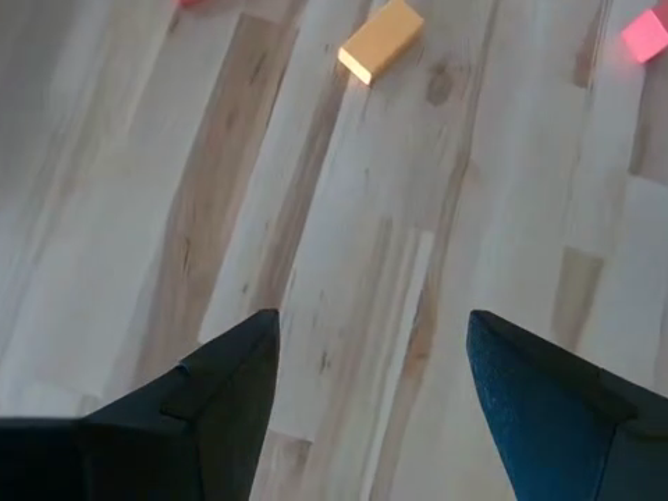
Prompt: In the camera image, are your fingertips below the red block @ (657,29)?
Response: yes

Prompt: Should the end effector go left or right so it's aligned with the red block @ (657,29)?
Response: right

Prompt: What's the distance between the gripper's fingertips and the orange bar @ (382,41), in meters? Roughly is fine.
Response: approx. 0.26 meters

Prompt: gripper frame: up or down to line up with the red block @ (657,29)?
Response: up

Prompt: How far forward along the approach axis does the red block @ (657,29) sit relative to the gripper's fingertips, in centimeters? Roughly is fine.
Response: approx. 26 centimeters

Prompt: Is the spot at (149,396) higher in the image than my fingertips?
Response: no

